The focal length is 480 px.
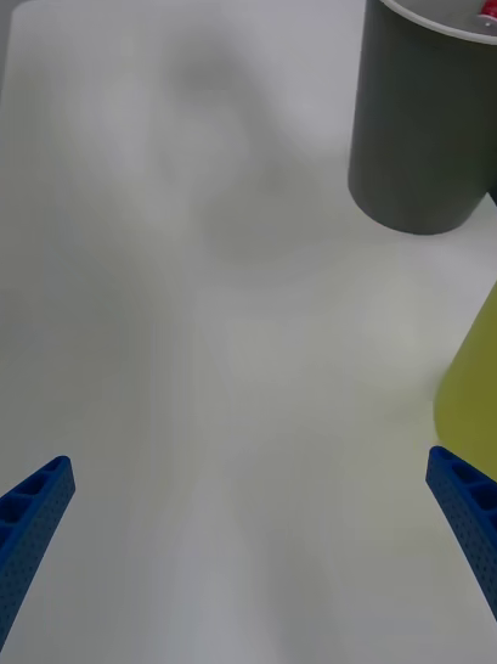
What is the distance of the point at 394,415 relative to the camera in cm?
42.8

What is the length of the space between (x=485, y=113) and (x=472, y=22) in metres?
0.182

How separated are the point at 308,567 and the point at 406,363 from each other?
0.205m

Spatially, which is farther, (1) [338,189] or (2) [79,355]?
(1) [338,189]

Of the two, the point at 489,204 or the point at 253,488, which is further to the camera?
the point at 489,204

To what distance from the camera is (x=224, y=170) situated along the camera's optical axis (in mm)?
594

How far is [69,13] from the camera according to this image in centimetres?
79.5

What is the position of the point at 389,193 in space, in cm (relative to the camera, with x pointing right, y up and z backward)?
(15.0, 14.7, -50.5)

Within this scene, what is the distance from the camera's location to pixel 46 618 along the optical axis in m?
0.340

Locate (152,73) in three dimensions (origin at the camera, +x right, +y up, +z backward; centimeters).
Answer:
(-14.3, 38.6, -70.4)

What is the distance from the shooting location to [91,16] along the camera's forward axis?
31.17 inches

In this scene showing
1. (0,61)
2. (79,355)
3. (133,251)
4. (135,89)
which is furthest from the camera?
(0,61)

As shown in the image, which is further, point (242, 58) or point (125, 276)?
point (242, 58)

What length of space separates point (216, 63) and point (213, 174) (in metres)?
0.249

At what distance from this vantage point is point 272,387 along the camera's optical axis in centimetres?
44.2

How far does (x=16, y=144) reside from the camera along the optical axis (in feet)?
2.013

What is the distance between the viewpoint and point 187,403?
1.419ft

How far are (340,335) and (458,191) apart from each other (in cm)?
18.9

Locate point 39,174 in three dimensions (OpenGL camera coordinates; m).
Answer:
(-0.257, 0.194, -0.584)

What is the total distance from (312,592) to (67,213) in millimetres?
464

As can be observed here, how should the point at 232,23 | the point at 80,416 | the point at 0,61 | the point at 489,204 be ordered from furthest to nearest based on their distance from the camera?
the point at 0,61 > the point at 232,23 > the point at 489,204 > the point at 80,416

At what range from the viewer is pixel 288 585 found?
35.7 centimetres

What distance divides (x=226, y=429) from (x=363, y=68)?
0.359 meters
